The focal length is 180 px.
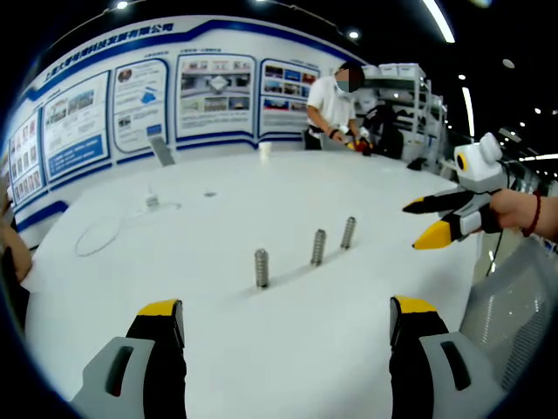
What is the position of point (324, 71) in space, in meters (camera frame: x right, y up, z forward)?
(0.650, 2.230, 2.210)

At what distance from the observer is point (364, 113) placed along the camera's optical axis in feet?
7.114

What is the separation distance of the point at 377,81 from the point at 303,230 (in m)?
2.679

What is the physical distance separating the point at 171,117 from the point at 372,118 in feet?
7.932

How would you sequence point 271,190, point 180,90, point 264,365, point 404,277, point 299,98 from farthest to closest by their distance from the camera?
point 299,98 → point 180,90 → point 271,190 → point 404,277 → point 264,365

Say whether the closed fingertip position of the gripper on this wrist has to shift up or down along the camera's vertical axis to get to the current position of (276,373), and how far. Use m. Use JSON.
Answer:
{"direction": "down", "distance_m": 0.090}

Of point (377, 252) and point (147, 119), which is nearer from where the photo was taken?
point (377, 252)

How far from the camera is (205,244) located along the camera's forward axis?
29.9 centimetres

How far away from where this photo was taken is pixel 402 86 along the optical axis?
1681mm

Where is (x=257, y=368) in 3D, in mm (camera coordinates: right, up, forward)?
(-24, -147, 128)

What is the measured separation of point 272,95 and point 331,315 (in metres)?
2.495

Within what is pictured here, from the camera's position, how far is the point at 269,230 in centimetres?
34.9

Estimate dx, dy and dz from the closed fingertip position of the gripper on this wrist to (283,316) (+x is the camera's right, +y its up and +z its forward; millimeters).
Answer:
(-3, -58, 72)

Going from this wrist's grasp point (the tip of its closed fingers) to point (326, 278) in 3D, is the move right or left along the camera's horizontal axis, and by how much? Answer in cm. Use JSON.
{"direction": "right", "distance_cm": 5.7}

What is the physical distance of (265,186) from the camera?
1.886 ft

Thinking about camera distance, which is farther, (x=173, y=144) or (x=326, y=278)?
(x=173, y=144)

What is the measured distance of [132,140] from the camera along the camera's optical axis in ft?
4.628

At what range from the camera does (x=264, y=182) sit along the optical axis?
0.609 m

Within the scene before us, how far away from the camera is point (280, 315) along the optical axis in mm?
189

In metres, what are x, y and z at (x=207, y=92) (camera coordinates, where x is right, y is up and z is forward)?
(-0.861, 1.365, 1.637)

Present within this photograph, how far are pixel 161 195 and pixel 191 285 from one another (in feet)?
1.361

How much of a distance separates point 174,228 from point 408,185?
910mm

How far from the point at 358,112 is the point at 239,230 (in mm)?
2694

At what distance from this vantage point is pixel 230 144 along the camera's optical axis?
2092 mm

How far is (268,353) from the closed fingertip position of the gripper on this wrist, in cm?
8.7

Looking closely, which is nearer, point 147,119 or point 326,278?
point 326,278

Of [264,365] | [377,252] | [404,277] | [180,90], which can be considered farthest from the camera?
[180,90]
